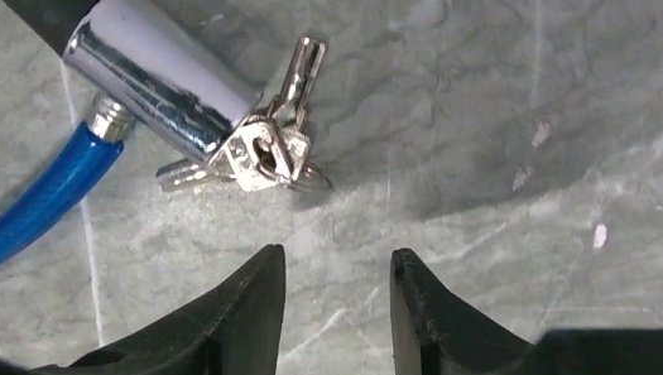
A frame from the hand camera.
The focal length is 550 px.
[INFO] depth of the point at (217,369): 79 mm
[INFO] camera depth of the point at (65,333): 203 mm
[INFO] the point at (317,259) depth beyond the point at (533,73): 36 mm
[INFO] nearer item, the point at (337,333) vs the point at (457,47): the point at (457,47)
[INFO] the point at (217,369) distance from the point at (317,259): 95 mm
[INFO] the point at (376,279) z distance from camera: 175 mm
